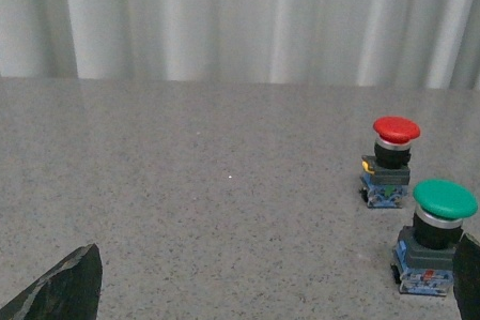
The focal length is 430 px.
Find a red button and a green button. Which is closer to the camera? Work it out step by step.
Red button: at (398, 131), depth ≈ 34.8 cm
Green button: at (443, 198), depth ≈ 26.1 cm
Compare the depths: 26.1 < 34.8
Closer: green button
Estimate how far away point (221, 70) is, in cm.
69.4
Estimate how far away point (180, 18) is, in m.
0.633
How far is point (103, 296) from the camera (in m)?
0.284
